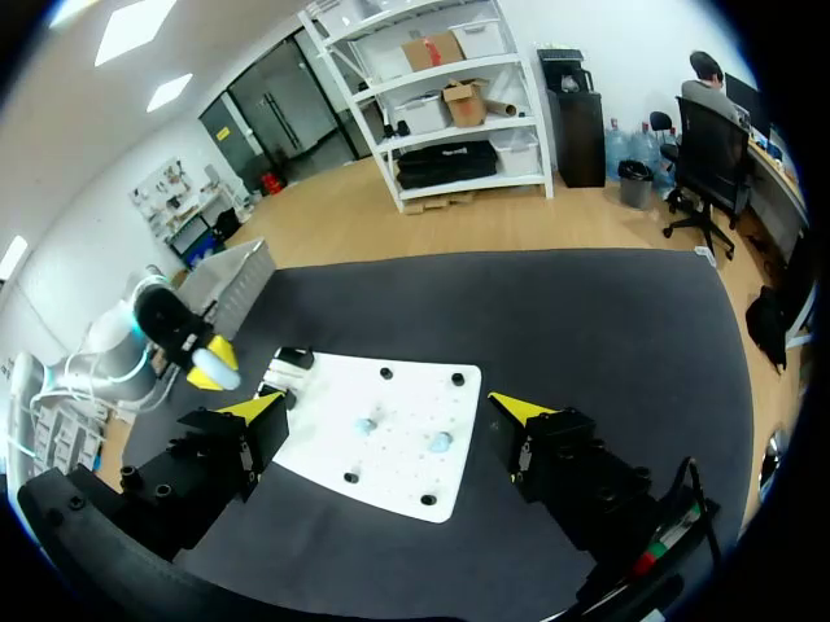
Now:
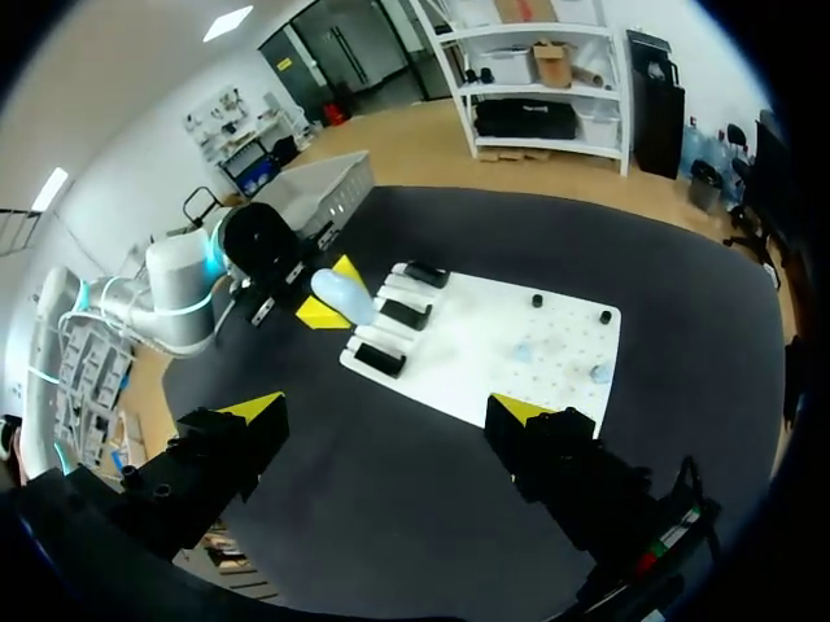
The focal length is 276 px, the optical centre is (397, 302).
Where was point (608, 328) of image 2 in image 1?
[463, 390]
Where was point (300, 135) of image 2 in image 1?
[240, 207]
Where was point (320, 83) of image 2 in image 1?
[257, 152]
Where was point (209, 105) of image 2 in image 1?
[154, 179]
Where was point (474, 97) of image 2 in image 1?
[395, 152]
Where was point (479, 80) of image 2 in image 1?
[396, 134]
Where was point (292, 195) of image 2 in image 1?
[214, 281]
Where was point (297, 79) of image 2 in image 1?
[235, 149]
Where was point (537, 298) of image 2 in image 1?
[385, 371]
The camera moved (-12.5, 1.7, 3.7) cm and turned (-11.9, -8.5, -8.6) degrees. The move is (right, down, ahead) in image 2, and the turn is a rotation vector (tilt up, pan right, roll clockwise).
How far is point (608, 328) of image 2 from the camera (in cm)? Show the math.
Same point in image 1: (463, 390)
Lens distortion: too large to triangulate
Estimated depth ≈ 22.2 cm
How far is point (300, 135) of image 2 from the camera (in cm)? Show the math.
Same point in image 1: (240, 207)
Lens distortion: too large to triangulate
Estimated depth ≈ 356.0 cm
